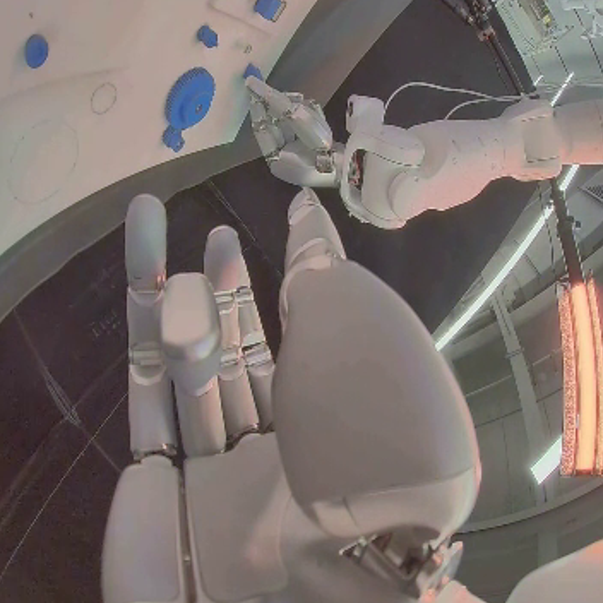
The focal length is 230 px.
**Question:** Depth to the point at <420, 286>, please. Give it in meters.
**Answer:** That's 1.143 meters.

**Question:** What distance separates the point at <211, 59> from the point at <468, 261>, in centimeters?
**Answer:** Best guess: 134.0 centimeters.

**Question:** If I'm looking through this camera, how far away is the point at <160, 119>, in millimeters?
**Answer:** Maybe 186 millimeters.

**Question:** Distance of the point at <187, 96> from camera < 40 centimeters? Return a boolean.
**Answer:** True

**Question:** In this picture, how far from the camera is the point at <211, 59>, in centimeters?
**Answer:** Close to 18.0 centimeters.

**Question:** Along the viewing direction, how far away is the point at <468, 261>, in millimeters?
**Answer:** About 1063 millimeters from the camera.

